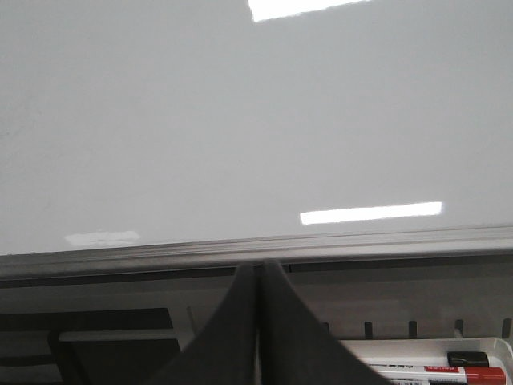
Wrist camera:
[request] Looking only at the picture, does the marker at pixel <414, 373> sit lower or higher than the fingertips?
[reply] The marker at pixel <414, 373> is lower in the picture.
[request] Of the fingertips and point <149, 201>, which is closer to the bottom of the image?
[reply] The fingertips are nearer the bottom of the image than point <149, 201>.
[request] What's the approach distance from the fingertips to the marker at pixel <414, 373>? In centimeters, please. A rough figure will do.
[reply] 18 cm ahead.
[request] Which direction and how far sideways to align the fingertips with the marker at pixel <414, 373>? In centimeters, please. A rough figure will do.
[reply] It comes to 14 cm to the right.
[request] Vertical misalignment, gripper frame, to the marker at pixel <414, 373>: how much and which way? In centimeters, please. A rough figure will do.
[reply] Shift 22 cm down to line up.
